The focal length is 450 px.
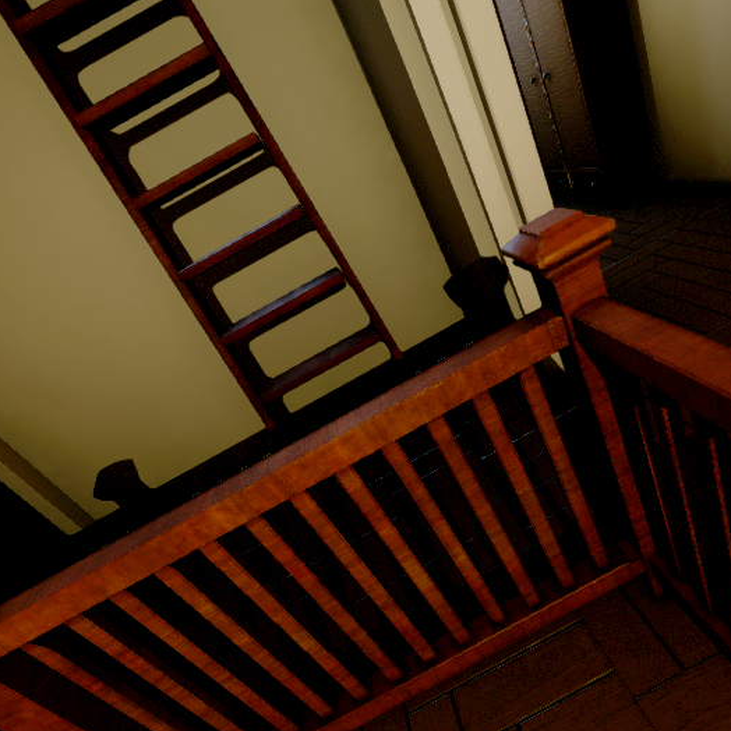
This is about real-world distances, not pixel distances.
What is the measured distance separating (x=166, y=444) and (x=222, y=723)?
6.22 feet

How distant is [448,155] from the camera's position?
170 cm

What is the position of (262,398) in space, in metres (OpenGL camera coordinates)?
(-0.44, -0.14, -2.00)

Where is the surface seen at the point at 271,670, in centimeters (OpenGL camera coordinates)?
(-22, -73, -109)

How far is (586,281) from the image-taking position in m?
0.78

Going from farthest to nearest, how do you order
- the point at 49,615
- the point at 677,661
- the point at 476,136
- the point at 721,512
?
the point at 476,136
the point at 677,661
the point at 49,615
the point at 721,512

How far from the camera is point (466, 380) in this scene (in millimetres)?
831

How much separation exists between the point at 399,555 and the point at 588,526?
1.56 feet

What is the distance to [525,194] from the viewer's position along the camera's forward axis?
5.77 feet

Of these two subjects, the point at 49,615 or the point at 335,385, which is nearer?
the point at 49,615

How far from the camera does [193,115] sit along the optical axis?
7.03 ft

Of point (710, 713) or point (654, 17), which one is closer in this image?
point (710, 713)

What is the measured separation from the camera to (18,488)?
8.63 ft

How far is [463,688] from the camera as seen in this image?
1250 mm

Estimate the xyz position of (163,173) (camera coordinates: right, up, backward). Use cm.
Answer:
(-96, 92, -222)

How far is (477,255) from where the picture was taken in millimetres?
1912

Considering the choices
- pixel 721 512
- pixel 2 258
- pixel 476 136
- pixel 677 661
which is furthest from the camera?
pixel 2 258

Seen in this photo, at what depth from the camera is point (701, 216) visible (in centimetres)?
269

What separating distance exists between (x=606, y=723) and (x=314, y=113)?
8.29 ft

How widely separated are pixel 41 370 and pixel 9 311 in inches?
13.1

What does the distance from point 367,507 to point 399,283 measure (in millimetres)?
1838

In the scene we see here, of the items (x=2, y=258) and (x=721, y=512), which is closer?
(x=721, y=512)

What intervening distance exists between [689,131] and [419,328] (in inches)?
93.2
